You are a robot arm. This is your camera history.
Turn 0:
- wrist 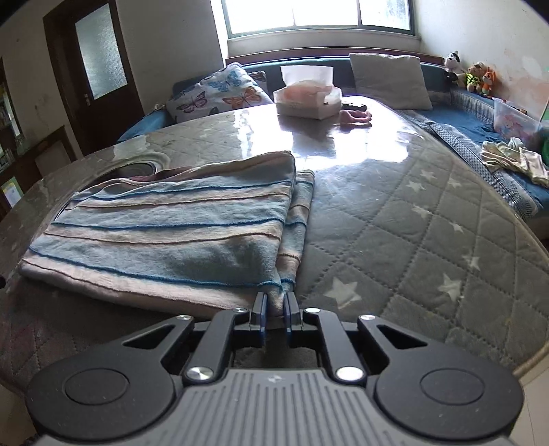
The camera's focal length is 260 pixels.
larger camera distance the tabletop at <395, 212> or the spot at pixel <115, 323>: the tabletop at <395, 212>
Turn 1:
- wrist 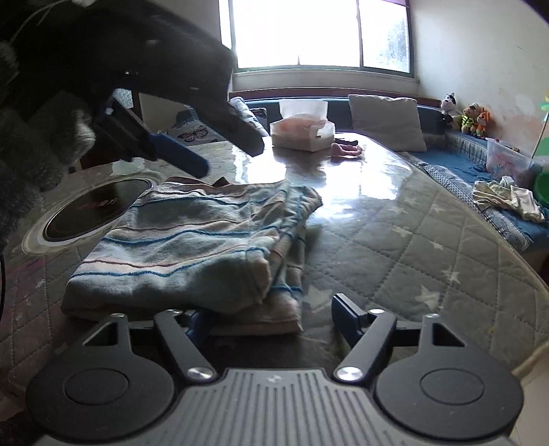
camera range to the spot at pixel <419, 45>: 191.1 cm
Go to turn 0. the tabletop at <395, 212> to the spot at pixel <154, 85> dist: 218.6 cm
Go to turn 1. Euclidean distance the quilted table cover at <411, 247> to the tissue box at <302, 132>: 36.0 cm
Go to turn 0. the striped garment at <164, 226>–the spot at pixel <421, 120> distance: 168.8 cm
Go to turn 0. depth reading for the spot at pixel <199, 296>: 15.0 cm
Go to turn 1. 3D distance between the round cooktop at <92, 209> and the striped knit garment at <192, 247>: 32.3 cm
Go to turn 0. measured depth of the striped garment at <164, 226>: 21.1 cm
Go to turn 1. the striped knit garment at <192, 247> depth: 18.9 cm
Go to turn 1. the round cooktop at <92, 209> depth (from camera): 36.9 cm
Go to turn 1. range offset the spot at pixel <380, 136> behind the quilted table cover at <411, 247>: 148.8 cm
